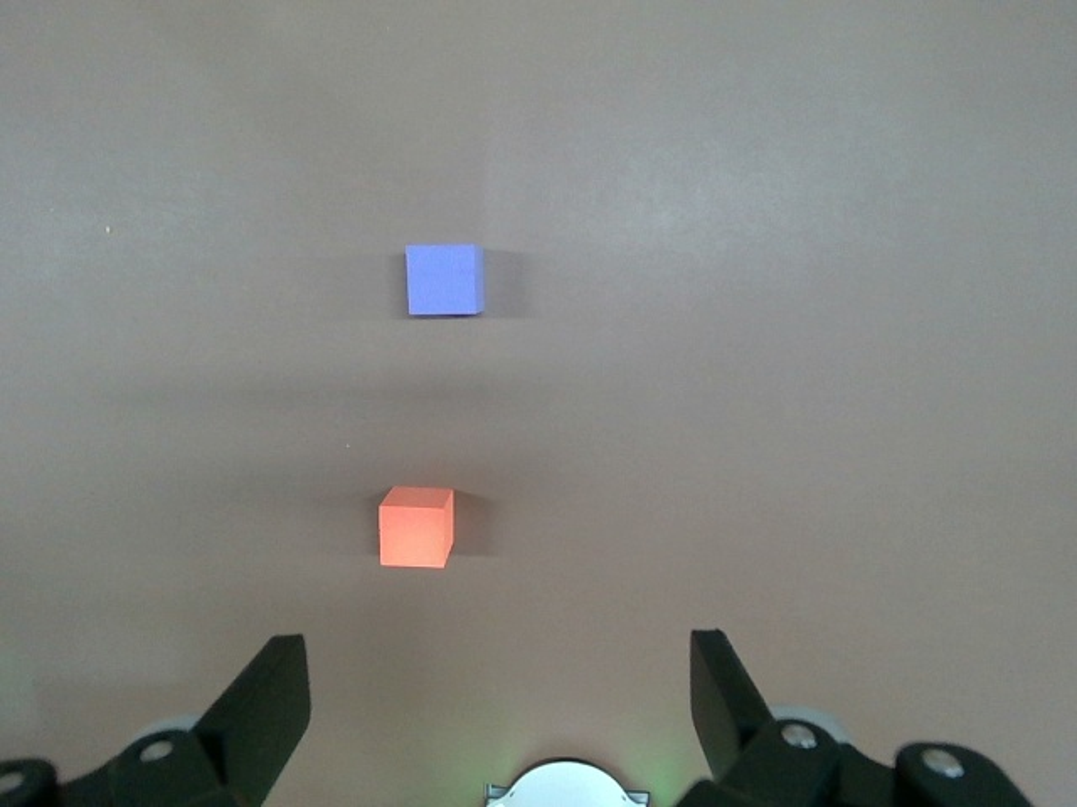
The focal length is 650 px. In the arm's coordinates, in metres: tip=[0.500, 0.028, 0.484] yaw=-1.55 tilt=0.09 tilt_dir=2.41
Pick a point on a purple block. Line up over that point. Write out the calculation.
Purple block: at (445, 279)
Going straight down, the gripper lands at: (556, 377)
Offset right in the picture ~ -0.094 m
Offset up in the picture ~ 0.095 m
Picture right, in the arm's axes = (cos(yaw), sin(yaw)) = (cos(-1.55), sin(-1.55)) = (0.021, -1.000)
Picture up, in the arm's axes = (-sin(yaw), cos(yaw)) = (1.000, 0.021)
Move = offset right * picture right + offset up * picture up = -0.094 * (0.021, -1.000) + 0.095 * (1.000, 0.021) = (0.093, 0.096) m
Target = tip + move = (0.500, 0.028) + (0.093, 0.096) = (0.593, 0.124) m
Distance to move = sqrt(0.093**2 + 0.096**2) = 0.134 m
Lined up already (within 0.02 m)? 0.134 >= 0.02, so no
